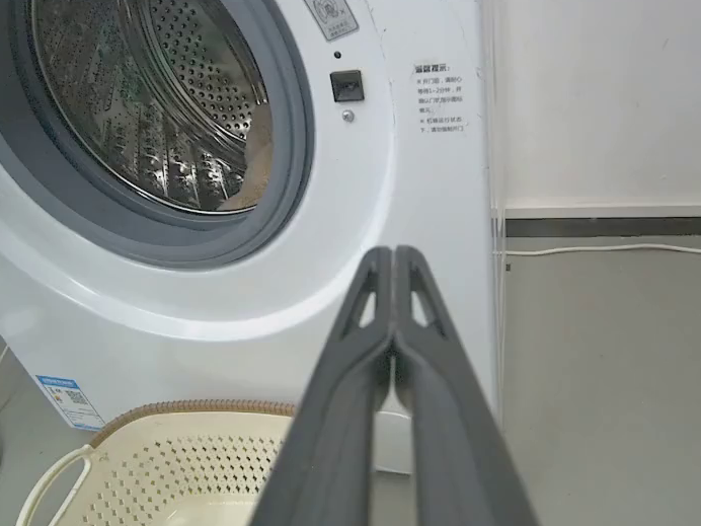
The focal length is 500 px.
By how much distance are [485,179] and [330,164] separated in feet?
0.404

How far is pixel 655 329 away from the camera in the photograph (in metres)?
0.725

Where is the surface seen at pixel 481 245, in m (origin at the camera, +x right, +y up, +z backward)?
(0.099, 0.014, -0.373)

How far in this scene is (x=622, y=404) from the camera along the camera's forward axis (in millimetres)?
639

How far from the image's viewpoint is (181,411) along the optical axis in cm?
57.9

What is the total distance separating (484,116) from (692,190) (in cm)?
71.1

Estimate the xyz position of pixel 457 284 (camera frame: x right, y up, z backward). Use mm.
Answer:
(86, -16, -400)

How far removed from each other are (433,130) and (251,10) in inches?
5.87

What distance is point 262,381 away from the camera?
550 mm

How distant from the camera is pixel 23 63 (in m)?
0.488

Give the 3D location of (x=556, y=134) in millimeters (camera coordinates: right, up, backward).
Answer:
(356, 225, -828)

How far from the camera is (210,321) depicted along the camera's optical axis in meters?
0.541

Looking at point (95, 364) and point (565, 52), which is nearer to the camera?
point (95, 364)

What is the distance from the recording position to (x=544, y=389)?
684 millimetres

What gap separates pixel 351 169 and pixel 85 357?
43.9 centimetres

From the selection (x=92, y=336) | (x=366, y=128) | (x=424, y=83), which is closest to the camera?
(x=424, y=83)

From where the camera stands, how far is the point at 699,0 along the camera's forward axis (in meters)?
0.651

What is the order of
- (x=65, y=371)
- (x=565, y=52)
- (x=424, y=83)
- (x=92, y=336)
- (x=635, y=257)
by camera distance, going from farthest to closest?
(x=635, y=257)
(x=565, y=52)
(x=65, y=371)
(x=92, y=336)
(x=424, y=83)

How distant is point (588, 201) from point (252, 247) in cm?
68.3

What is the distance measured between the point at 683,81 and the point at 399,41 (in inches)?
25.93

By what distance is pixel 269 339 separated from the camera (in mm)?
505

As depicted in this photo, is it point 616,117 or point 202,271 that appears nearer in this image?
point 202,271

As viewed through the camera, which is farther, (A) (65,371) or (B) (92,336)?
(A) (65,371)
